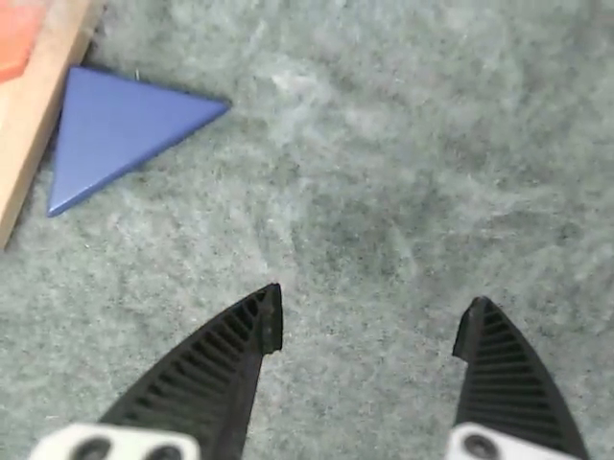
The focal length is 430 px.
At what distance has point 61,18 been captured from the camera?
125 millimetres

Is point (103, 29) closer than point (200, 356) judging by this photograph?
No

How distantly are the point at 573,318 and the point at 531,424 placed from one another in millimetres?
99

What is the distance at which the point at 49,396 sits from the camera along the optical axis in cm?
16.0

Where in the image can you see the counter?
(384, 144)

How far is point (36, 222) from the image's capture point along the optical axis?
14.7 cm

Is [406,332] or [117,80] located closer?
[117,80]

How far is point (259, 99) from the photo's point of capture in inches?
5.55

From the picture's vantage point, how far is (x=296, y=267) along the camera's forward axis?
15.4 centimetres

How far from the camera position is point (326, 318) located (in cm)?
15.8

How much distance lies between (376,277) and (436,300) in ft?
0.078

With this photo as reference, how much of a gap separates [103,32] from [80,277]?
0.267 feet

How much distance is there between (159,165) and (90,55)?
39 mm

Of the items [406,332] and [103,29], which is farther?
[406,332]

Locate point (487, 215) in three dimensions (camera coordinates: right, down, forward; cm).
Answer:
(6.0, -0.5, 15.2)

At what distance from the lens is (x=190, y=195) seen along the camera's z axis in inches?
5.78

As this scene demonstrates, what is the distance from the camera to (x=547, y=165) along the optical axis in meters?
0.149

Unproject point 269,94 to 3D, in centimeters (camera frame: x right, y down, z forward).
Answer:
(-1.5, -4.4, 14.1)
